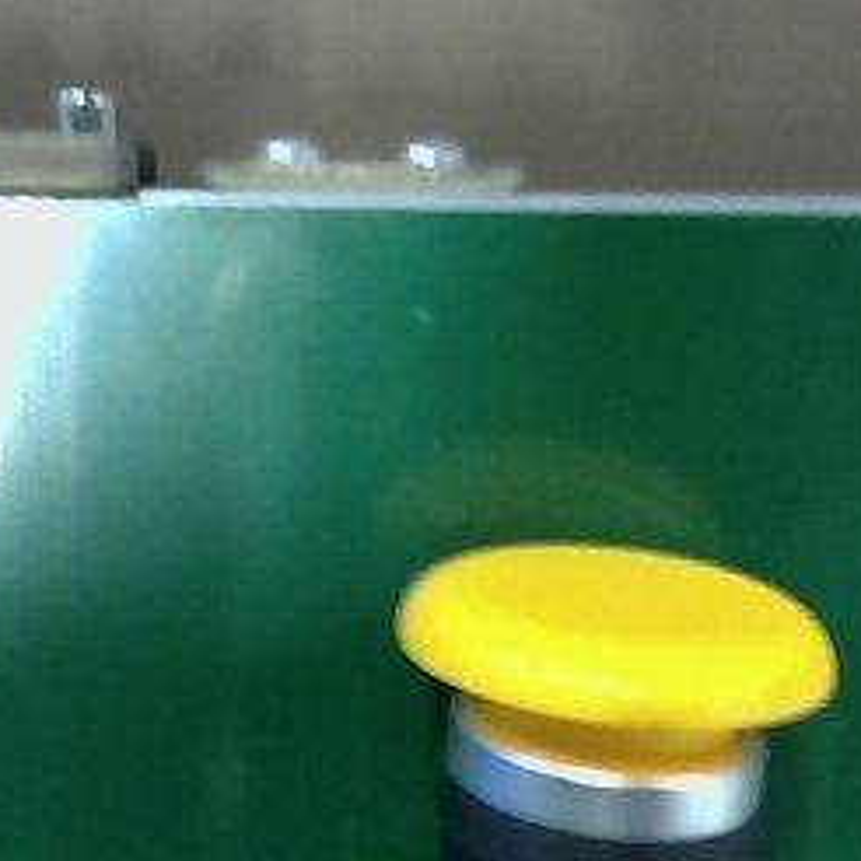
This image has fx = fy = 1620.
The yellow button at (610, 656) is how far from the camera?
15.7 centimetres

How long does the yellow button at (610, 656) measure from end to end?
4.4 centimetres

